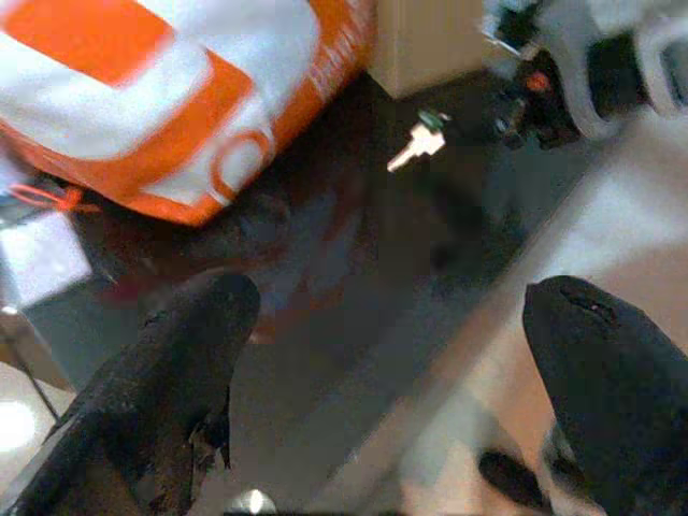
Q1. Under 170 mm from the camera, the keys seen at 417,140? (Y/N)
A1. N

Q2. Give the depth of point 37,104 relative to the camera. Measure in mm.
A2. about 233 mm

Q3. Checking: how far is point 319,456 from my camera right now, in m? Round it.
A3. about 0.25 m

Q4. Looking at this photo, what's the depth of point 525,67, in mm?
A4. about 248 mm

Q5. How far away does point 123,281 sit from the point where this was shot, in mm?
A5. about 318 mm

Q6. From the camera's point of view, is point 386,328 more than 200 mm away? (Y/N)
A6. Y

